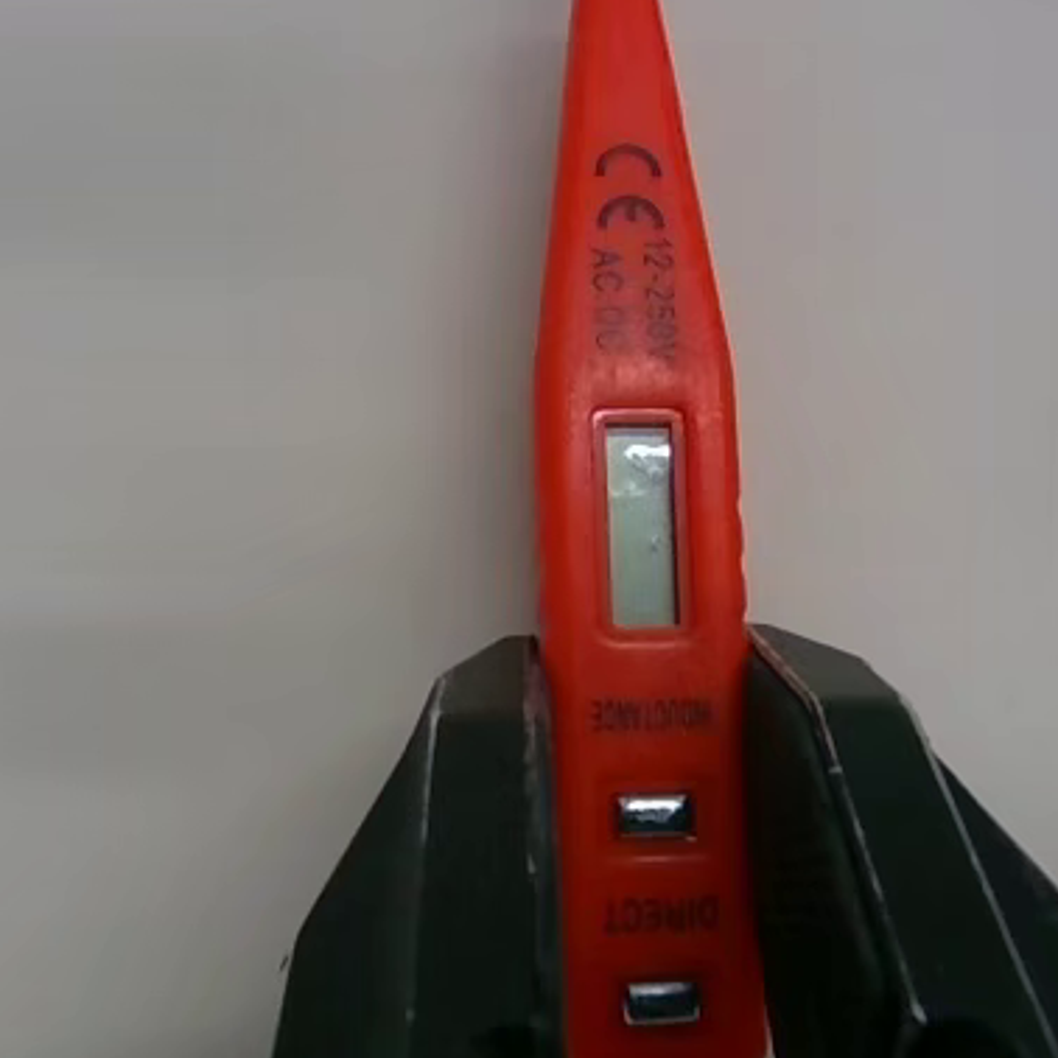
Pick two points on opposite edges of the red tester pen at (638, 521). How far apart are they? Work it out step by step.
Actual size ≈ 1.6 cm
Opposite edges: (540, 527), (736, 517)
Size in the image = √((736 − 540)² + (527 − 517)²) = 196 px
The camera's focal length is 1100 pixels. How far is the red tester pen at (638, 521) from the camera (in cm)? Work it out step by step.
Depth = focal length × actual size / size in the image = 1100 × 1.6 / 196 = 9.0 cm
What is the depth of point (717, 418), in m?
0.088
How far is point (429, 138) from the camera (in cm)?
10.8
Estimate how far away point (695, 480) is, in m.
0.087
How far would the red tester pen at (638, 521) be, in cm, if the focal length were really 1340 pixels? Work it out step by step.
Depth = focal length × actual size / size in the image = 1340 × 1.6 / 196 = 10.9 cm
